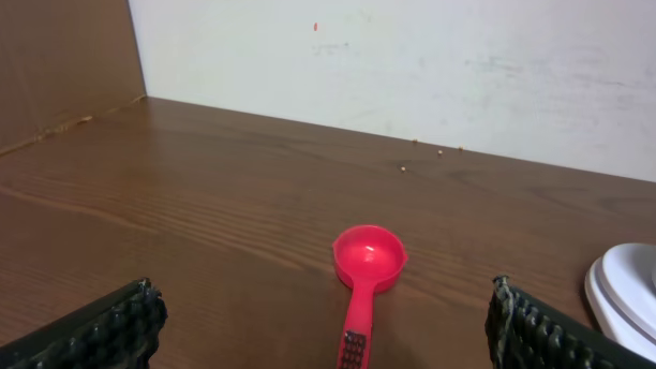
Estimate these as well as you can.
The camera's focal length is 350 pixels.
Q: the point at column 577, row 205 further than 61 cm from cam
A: no
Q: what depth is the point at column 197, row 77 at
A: roughly 65.6 cm
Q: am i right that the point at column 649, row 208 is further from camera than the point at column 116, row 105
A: no
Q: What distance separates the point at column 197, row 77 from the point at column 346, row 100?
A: roughly 29.0 cm
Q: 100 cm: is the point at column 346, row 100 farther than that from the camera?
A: no
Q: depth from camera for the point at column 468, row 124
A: roughly 57.1 cm
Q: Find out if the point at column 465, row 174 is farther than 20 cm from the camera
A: yes
